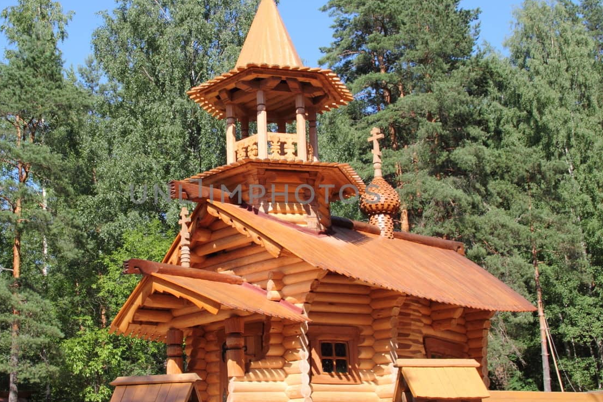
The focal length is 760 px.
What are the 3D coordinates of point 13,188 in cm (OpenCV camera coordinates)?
(-973, -43, 2511)

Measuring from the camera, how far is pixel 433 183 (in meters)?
30.0

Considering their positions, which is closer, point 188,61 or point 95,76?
point 188,61

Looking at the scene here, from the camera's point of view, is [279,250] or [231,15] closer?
[279,250]

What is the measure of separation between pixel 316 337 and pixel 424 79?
20.8 m

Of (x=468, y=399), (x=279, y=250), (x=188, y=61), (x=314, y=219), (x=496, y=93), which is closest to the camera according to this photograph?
(x=468, y=399)

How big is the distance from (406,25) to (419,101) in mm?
3742

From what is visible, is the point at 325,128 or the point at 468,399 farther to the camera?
the point at 325,128

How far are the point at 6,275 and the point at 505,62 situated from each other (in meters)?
25.8

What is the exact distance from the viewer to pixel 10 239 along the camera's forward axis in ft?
85.4

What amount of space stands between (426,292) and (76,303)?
741 inches

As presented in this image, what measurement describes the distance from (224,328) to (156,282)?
272 centimetres

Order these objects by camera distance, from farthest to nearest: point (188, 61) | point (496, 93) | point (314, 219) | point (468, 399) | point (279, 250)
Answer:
point (496, 93) → point (188, 61) → point (314, 219) → point (279, 250) → point (468, 399)

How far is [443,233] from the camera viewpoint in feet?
99.4

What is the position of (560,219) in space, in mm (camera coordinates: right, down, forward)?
(10213, 713, 30680)

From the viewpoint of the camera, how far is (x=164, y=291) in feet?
43.6

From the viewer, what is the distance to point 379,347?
15.1m

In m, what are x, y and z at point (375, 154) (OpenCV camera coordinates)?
(1.93, -1.23, 20.03)

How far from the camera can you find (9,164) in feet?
86.3

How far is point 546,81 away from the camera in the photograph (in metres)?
34.6

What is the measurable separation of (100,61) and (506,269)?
1797 centimetres

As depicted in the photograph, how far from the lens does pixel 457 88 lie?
3170cm

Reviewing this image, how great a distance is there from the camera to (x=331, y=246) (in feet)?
50.9
